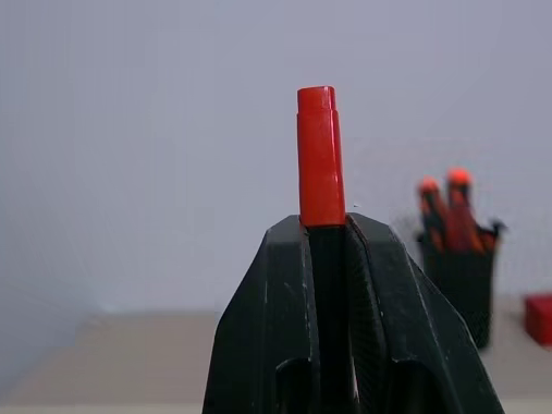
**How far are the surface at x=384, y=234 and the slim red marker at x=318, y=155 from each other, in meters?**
~0.027 m

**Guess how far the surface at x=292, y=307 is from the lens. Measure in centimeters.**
~6.5 cm

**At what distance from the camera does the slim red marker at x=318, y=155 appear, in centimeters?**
~9.9 cm

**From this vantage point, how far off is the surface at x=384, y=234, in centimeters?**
~8.1 cm

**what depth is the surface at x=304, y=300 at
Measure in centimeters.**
~6.6 cm

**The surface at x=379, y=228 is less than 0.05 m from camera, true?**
No

